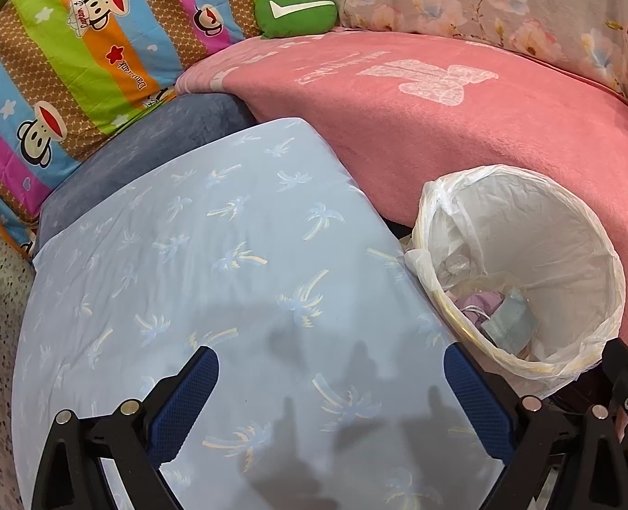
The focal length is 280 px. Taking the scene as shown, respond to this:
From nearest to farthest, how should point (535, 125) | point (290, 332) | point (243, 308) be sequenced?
point (290, 332), point (243, 308), point (535, 125)

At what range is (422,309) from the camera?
20.6 cm

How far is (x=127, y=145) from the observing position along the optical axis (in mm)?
671

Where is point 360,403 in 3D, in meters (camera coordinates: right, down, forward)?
(0.032, 0.104, 0.175)

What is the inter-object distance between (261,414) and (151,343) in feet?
0.446

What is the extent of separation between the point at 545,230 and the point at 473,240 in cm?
10.9

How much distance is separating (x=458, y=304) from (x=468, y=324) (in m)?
0.177

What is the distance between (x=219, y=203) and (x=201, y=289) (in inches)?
5.02

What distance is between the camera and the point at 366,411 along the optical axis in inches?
6.70

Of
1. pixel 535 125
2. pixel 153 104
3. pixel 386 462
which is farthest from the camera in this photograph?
pixel 153 104

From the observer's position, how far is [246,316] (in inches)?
9.22

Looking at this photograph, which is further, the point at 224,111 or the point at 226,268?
the point at 224,111

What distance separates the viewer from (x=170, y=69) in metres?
0.792

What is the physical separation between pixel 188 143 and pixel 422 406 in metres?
0.767

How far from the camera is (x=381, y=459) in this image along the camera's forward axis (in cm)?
14.7

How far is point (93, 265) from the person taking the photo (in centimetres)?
33.3

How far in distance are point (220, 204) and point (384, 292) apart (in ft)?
0.765

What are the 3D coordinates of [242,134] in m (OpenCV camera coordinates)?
(-0.130, -0.218, 0.462)

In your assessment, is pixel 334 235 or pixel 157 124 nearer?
pixel 334 235

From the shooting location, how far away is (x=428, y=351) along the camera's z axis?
18.6 centimetres

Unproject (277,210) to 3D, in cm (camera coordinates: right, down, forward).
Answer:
(-4.1, -5.0, 31.1)

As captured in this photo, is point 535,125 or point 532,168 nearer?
point 532,168

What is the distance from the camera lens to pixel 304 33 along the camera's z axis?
908mm
